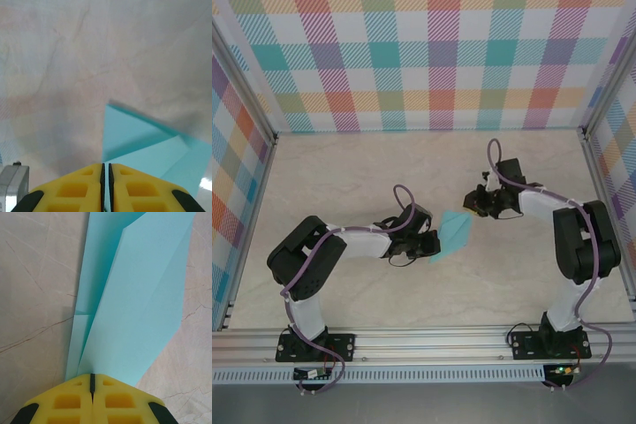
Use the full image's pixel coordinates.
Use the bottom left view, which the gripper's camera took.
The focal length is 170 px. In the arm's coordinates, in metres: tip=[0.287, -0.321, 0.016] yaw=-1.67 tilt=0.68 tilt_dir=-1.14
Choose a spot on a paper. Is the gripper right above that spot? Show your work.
Paper: at (137, 309)
Spot straight below the gripper: (90, 382)
Offset right in the image ≈ 0.034 m
Offset up in the image ≈ 0.038 m
Image right, in the arm's axes = (cos(yaw), sin(yaw)) = (cos(-1.67), sin(-1.67)) = (-0.099, -0.995)
Image up, in the arm's axes = (-sin(yaw), cos(yaw)) = (0.995, -0.099)
Move = offset right × image right + offset up × image up = 0.034 × (-0.099, -0.995) + 0.038 × (0.995, -0.099) = (0.034, -0.038) m
Target = tip + move = (0.287, -0.321) + (0.034, -0.038) = (0.321, -0.359) m
Distance to move = √(0.034² + (-0.038)²) = 0.051 m
Lined up (within 0.02 m)? 0.051 ≥ 0.02, so no
